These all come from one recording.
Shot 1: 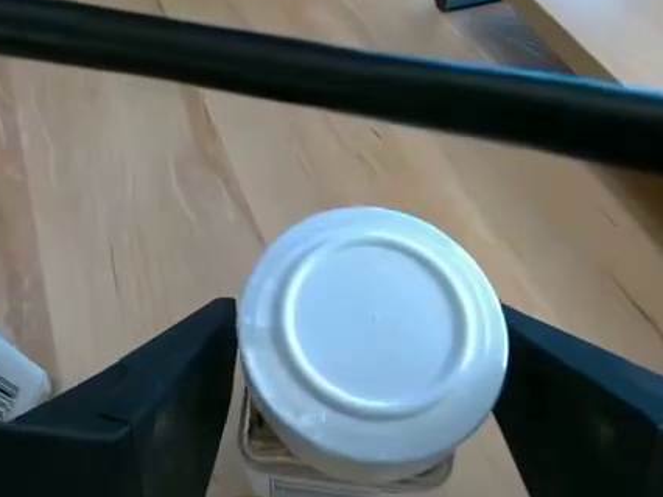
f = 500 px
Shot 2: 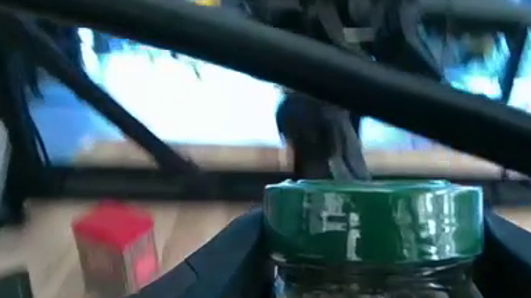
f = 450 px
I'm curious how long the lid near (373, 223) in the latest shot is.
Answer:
around 3.8 cm
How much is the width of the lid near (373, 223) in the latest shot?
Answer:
roughly 1.3 cm
